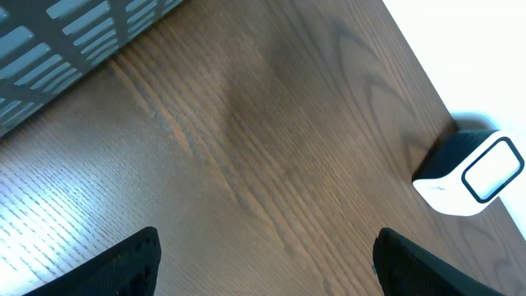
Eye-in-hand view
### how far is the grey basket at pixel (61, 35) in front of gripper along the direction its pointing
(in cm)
About 7.0 cm.

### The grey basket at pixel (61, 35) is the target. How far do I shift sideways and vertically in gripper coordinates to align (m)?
You'd move 0.100 m left and 0.065 m up.

